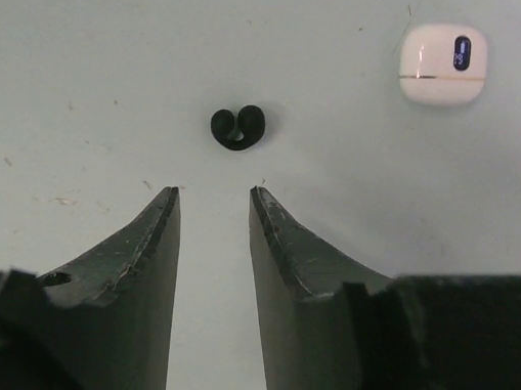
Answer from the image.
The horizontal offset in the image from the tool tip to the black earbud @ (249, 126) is 17 millimetres right.
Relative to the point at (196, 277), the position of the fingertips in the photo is higher.
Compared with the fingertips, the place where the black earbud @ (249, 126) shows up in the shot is higher.
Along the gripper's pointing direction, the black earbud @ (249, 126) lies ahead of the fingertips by 62 millimetres.
